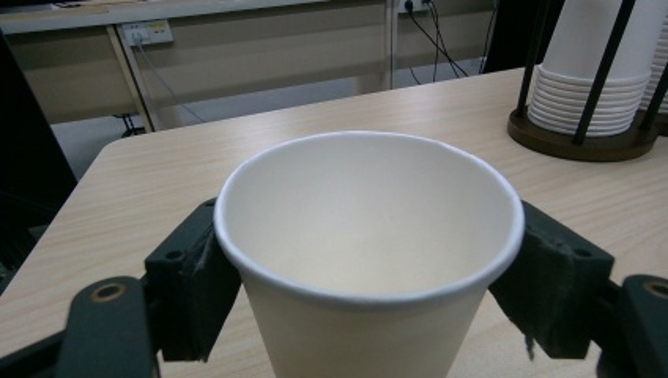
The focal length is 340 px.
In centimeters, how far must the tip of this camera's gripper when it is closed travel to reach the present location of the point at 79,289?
17.0

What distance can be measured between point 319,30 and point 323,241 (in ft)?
4.986

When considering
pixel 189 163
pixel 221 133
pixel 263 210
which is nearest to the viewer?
pixel 263 210

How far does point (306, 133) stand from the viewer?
34.5cm

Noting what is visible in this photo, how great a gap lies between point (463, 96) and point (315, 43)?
1215mm

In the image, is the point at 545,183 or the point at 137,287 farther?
the point at 545,183

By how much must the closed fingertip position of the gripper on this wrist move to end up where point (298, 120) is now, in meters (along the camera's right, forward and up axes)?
(-0.049, 0.264, 0.083)

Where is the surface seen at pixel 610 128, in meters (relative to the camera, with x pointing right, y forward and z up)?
(0.215, 0.264, 0.048)

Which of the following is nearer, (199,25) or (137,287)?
(137,287)

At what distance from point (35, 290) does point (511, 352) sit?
241 millimetres

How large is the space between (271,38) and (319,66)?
0.236 metres

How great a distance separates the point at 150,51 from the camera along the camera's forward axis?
1341mm

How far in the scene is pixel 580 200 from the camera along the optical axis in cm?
22.3

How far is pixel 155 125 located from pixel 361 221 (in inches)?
63.69

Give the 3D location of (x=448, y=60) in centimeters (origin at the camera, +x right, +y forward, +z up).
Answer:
(55.0, 164.3, 62.1)

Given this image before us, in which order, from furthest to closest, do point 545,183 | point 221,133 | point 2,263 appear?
point 2,263, point 221,133, point 545,183

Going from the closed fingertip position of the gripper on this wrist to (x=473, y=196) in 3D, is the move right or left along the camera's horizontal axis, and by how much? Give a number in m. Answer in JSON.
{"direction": "right", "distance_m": 0.025}

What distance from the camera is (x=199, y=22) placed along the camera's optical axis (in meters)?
1.335

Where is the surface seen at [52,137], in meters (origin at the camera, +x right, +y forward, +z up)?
(-0.811, 0.977, 0.149)

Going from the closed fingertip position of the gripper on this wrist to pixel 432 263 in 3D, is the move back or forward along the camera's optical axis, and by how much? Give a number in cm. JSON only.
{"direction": "back", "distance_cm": 1.8}

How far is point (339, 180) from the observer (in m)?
0.100

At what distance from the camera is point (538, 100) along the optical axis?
28.9cm

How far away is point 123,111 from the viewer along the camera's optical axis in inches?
56.38

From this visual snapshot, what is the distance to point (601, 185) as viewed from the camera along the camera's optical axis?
0.775ft

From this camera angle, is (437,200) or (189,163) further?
(189,163)

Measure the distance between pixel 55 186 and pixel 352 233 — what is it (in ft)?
4.181

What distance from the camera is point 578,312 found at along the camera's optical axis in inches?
2.59
